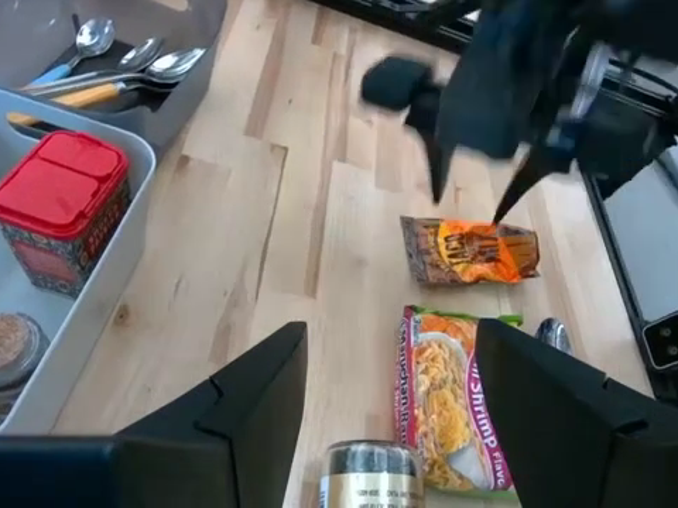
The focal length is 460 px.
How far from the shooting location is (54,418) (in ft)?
0.825

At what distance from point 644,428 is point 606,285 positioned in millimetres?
471

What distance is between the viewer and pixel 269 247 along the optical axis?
0.366m

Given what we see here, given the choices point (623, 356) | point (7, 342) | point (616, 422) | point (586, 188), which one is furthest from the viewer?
point (586, 188)

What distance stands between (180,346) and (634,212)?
2.360m

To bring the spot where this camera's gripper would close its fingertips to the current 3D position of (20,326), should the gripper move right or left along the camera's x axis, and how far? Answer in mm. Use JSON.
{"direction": "left", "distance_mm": 168}

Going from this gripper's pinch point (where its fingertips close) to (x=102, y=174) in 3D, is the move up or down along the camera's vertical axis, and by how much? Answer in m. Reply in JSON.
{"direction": "up", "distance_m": 0.064}

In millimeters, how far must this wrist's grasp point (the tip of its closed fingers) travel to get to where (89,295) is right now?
186

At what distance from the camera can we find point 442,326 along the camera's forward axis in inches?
12.82

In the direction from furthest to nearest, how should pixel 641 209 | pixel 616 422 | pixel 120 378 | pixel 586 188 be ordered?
pixel 641 209, pixel 586 188, pixel 120 378, pixel 616 422

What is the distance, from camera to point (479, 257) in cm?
41.3

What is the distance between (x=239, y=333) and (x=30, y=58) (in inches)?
11.97

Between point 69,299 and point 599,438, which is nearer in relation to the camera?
point 599,438

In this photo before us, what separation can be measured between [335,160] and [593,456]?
0.402 metres

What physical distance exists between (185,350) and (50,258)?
9.6 cm

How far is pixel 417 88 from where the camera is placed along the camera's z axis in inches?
12.22

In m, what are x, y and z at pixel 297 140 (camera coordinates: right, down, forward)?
(-0.040, -0.109, 0.443)

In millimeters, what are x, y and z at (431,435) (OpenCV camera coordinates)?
(58, 114, 285)

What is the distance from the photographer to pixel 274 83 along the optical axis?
48.0 centimetres

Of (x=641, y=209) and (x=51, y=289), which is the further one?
(x=641, y=209)

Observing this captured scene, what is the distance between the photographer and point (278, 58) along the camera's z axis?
0.507m

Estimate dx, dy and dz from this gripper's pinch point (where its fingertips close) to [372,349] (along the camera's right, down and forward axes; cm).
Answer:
(1.2, 5.1, 23.3)

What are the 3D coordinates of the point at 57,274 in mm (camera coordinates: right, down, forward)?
(-165, 12, 271)

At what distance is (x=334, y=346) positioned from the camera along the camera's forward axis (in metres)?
0.335

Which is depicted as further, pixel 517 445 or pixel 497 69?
pixel 497 69

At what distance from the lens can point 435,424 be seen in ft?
0.948

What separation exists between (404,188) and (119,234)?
0.917 ft
